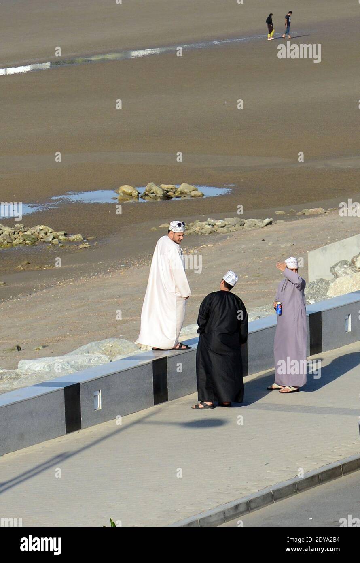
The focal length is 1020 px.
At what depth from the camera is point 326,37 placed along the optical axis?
59.8m

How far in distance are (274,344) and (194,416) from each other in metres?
1.50

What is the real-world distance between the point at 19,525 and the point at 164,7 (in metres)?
73.7

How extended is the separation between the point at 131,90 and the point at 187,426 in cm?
4016

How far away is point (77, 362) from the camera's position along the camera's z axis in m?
12.0

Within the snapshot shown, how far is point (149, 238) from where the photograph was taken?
2570cm

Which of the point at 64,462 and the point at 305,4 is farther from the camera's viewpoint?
the point at 305,4

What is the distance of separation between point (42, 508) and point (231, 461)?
1842 millimetres

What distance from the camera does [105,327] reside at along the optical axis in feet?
56.6

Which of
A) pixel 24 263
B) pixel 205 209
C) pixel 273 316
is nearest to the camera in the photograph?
pixel 273 316

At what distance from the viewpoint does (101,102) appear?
47094 mm

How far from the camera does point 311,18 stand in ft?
227

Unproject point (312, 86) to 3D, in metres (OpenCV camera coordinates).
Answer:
(6.24, -9.16, 47.88)

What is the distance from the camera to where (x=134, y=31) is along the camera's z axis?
67938 mm

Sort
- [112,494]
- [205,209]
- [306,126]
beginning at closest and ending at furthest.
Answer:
[112,494] < [205,209] < [306,126]

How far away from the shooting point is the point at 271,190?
102 ft

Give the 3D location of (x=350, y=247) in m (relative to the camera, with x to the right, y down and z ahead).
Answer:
(2.94, -0.59, 17.48)

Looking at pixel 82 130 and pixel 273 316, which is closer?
pixel 273 316

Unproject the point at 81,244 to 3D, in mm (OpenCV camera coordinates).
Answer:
(-2503, -947, 25703)

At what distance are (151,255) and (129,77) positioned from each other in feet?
97.2

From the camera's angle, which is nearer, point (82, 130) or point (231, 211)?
point (231, 211)

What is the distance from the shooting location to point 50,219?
93.7 feet

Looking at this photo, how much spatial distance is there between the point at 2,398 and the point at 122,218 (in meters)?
19.3
